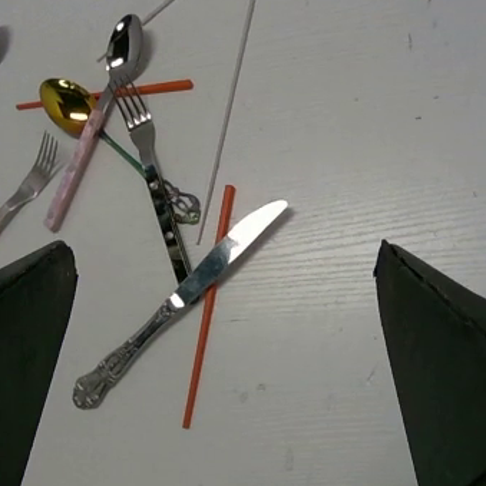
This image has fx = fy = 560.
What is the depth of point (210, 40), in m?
0.517
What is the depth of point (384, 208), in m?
0.421
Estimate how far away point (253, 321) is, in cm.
42.5
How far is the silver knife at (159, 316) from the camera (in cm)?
44.5
